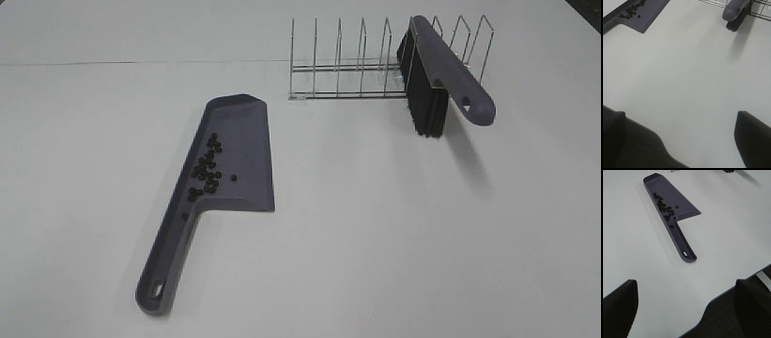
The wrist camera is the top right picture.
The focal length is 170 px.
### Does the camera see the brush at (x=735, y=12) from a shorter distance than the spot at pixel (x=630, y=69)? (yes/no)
yes

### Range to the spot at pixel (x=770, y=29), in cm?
Close to 52.0 centimeters.

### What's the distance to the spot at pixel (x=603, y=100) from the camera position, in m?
0.368 meters.

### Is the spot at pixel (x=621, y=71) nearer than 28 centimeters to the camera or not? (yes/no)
no

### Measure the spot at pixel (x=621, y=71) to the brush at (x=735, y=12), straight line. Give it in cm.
I'd say 28.2 centimeters.

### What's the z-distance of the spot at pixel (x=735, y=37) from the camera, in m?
0.496 meters from the camera.

